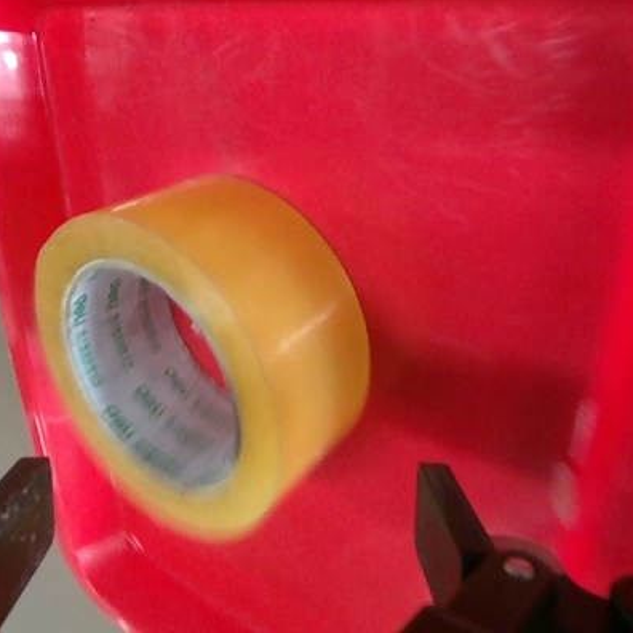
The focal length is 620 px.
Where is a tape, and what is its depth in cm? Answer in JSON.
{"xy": [277, 282], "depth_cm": 18.0}
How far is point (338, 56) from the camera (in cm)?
17.4
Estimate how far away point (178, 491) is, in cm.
20.6
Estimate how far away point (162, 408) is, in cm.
24.1
